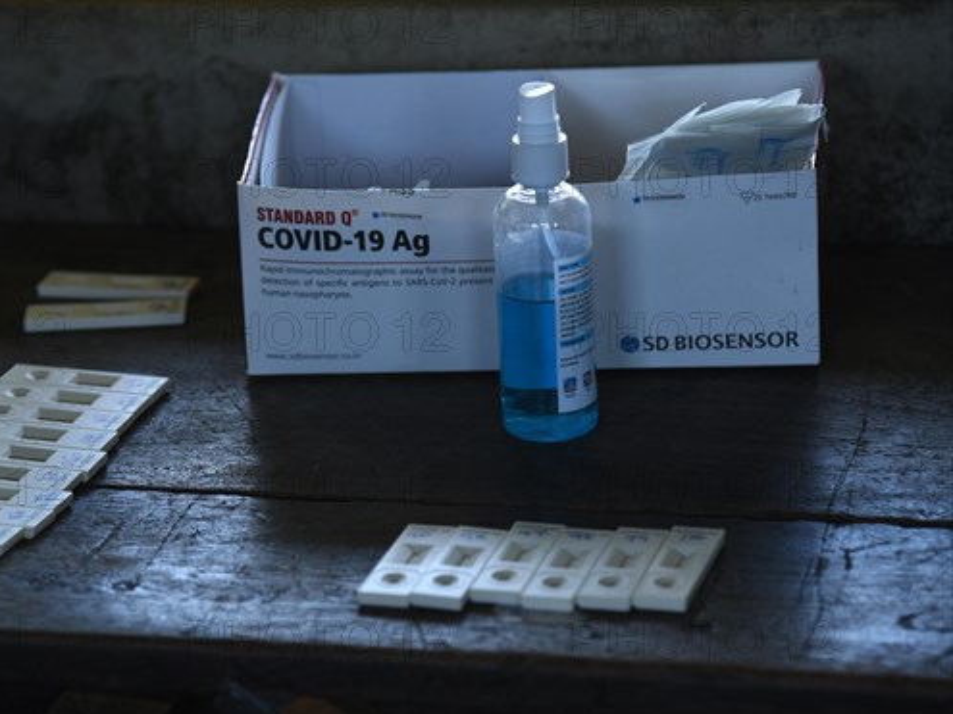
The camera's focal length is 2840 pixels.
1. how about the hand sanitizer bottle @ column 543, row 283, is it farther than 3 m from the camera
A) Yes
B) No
B
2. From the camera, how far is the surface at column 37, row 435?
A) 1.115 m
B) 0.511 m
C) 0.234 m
A
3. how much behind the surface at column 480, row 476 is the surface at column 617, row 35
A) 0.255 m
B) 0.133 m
A
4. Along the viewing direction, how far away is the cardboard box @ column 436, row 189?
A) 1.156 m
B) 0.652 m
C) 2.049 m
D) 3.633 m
A
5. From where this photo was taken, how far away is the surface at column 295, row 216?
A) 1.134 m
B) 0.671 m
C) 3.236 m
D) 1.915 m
A
